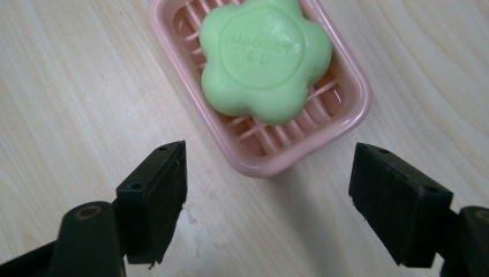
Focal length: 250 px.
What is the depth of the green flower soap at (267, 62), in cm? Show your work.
True span ≈ 5.8 cm
Edge pixels: (205, 62), (329, 62)
Apparent span = 329 − 205 = 124 px
Depth = focal length × true span ÷ apparent span = 250 × 5.8 ÷ 124 = 11.7 cm
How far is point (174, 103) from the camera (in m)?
0.169
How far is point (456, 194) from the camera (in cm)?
15.3
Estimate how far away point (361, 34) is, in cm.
16.0
